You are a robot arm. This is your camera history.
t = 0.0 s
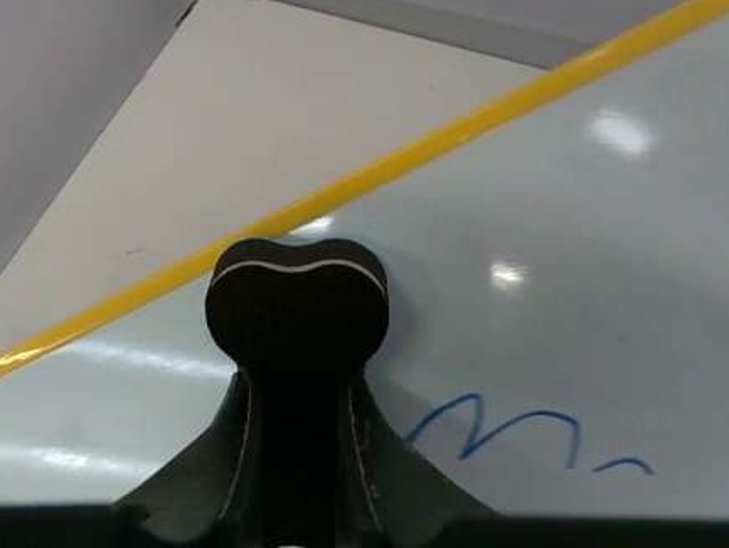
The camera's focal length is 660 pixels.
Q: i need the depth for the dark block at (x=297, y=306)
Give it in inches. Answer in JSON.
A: {"value_in": 5.1}
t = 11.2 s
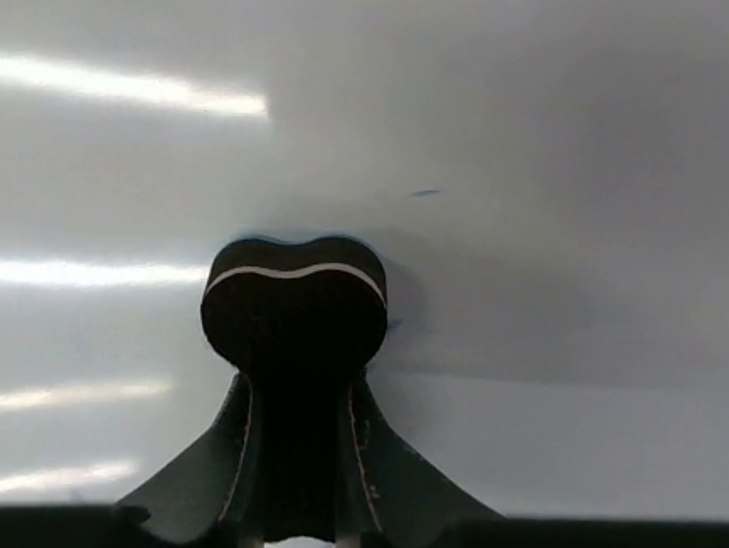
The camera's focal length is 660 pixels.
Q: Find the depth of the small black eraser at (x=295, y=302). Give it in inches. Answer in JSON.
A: {"value_in": 5.1}
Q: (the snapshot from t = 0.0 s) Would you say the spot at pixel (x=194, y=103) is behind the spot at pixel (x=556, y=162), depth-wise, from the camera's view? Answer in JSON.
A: {"value": true}
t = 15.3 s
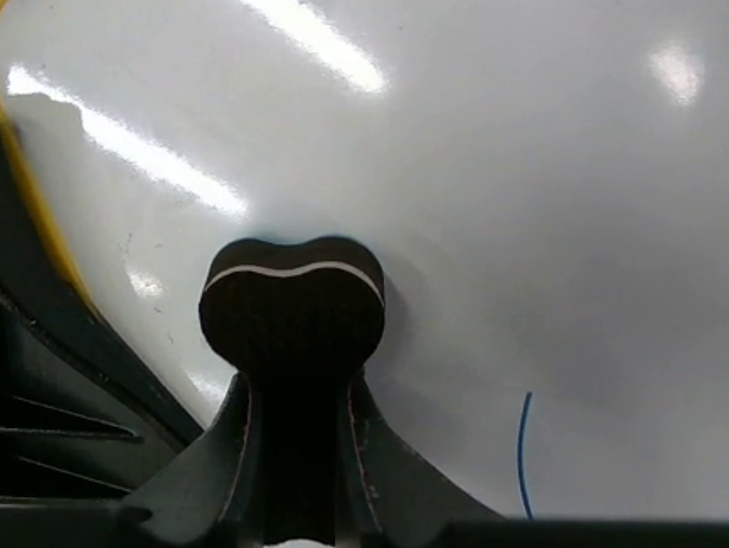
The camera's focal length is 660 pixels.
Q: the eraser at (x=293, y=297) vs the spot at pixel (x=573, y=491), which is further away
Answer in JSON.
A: {"value": "spot at pixel (x=573, y=491)"}
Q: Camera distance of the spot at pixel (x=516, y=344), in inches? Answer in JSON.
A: {"value_in": 5.9}
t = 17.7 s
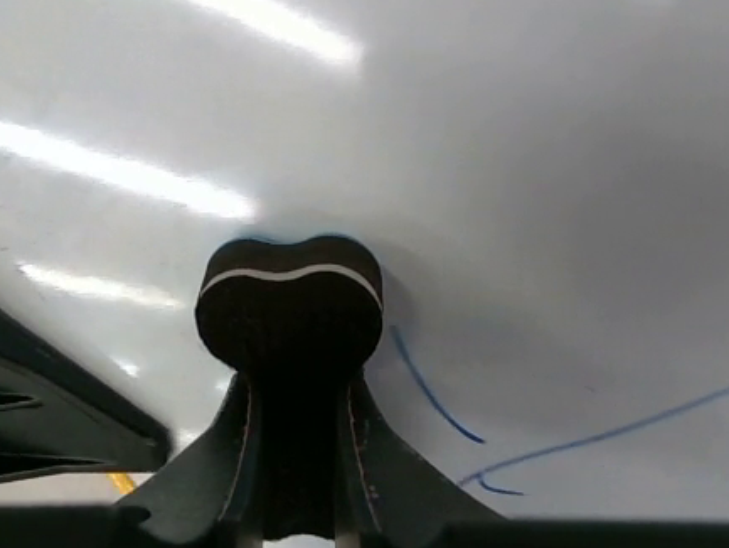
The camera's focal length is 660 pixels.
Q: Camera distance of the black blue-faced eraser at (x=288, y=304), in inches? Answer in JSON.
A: {"value_in": 5.0}
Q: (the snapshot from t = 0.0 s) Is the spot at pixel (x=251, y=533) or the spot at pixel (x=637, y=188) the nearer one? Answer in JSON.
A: {"value": "spot at pixel (x=251, y=533)"}
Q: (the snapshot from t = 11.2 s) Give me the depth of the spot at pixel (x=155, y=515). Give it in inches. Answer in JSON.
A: {"value_in": 2.7}
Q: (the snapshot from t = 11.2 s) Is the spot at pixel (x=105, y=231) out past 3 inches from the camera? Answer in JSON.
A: {"value": true}
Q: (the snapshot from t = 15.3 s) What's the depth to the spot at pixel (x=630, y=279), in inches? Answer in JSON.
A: {"value_in": 5.6}
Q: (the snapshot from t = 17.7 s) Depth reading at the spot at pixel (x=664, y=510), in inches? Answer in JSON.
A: {"value_in": 6.3}
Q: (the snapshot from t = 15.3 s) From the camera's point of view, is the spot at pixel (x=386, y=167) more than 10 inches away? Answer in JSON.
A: {"value": false}
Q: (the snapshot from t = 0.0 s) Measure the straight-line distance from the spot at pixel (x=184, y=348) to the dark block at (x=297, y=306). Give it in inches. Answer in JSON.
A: {"value_in": 1.9}
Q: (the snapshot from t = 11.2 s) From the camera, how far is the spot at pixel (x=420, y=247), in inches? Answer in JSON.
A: {"value_in": 6.2}
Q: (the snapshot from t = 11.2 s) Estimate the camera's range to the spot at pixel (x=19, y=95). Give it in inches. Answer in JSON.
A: {"value_in": 5.7}
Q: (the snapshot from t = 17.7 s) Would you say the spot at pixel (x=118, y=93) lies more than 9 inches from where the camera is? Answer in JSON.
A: {"value": false}
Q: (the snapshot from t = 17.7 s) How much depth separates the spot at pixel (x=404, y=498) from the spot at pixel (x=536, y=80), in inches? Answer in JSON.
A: {"value_in": 1.9}
